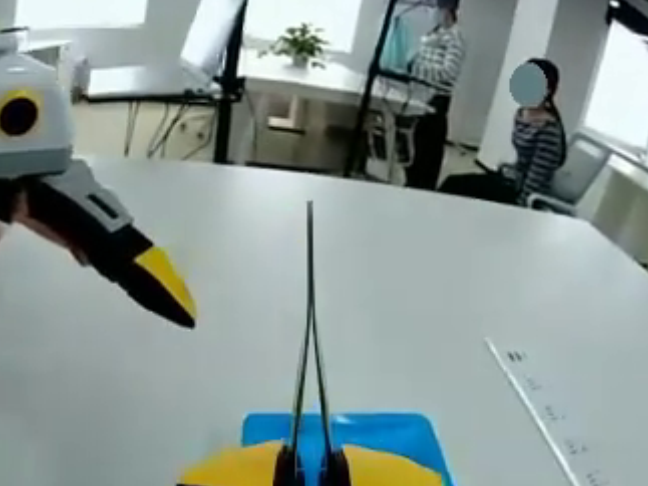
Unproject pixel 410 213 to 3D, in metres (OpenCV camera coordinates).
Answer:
(0.146, -0.050, 0.709)

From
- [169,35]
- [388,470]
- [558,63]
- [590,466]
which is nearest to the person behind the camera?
[388,470]

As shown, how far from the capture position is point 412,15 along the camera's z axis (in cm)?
171.1

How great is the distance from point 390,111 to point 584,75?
2.764m

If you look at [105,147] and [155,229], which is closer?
[155,229]

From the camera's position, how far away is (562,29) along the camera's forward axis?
3.183 metres

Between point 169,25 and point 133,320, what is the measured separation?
427.9cm

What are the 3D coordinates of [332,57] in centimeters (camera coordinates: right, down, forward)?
(8.6, -186.7, 398.0)

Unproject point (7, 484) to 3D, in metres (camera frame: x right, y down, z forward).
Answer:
(-0.202, 0.153, 0.180)

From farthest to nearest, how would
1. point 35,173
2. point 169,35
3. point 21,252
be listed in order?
1. point 169,35
2. point 21,252
3. point 35,173

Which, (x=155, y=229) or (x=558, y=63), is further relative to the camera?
(x=558, y=63)

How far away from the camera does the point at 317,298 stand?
0.444 meters

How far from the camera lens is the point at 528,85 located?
5.859 ft

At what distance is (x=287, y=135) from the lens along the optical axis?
3.390 meters

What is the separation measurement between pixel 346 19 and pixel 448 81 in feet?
6.908

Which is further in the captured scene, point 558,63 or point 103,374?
point 558,63

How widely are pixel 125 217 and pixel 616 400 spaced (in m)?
0.501

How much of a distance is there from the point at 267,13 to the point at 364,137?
2.271 meters

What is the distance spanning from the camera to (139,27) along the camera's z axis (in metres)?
3.639

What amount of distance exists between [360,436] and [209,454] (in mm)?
102

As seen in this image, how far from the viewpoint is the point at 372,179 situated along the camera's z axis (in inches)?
97.60

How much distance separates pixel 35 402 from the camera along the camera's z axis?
24.5 centimetres

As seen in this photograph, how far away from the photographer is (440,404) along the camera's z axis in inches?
13.29
